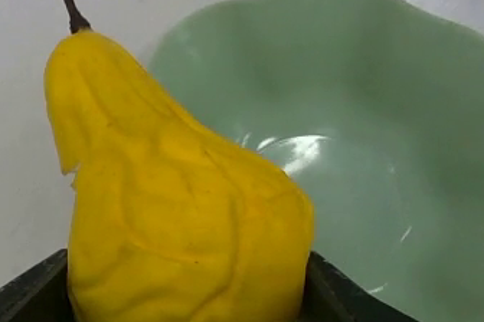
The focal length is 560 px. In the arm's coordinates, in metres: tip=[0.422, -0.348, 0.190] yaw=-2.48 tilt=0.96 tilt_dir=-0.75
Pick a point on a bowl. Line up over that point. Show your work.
Bowl: at (391, 108)
Spot straight below the gripper: (187, 264)
Error right in the picture ~ 0.068 m
Error up in the picture ~ 0.073 m
Picture right, in the arm's axes = (cos(yaw), sin(yaw)) = (cos(-2.48), sin(-2.48)) = (-0.789, -0.614)
Picture up, in the arm's axes = (-sin(yaw), cos(yaw)) = (0.614, -0.789)
Move = error right * picture right + error up * picture up = 0.068 * (-0.789, -0.614) + 0.073 * (0.614, -0.789) = (-0.009, -0.099) m
Target = tip + move = (0.422, -0.348) + (-0.009, -0.099) = (0.413, -0.447) m
Distance to move = sqrt((-0.009)**2 + (-0.099)**2) = 0.099 m
Lined up before the move (within 0.02 m)? 0.099 >= 0.02, so no
